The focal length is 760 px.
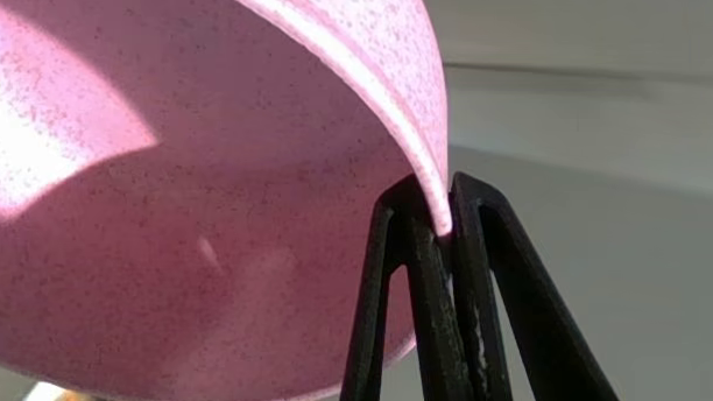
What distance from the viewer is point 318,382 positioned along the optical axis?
15.9 cm

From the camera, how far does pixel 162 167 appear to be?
0.598 feet

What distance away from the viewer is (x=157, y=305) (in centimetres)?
17.6

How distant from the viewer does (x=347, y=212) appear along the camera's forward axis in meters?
0.17

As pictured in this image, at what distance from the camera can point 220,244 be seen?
18.3 centimetres

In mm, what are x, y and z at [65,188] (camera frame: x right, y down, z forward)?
(-66, -3, 175)

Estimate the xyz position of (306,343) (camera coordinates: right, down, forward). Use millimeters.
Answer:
(-11, 31, 166)

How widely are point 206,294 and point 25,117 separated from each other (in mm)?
55

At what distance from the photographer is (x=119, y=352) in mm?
169

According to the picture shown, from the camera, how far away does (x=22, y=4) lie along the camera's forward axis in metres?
0.15

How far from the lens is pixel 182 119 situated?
0.18 metres

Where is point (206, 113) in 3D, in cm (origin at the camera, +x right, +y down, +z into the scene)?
(-3.5, -2.0, 17.6)

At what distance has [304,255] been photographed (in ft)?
0.58
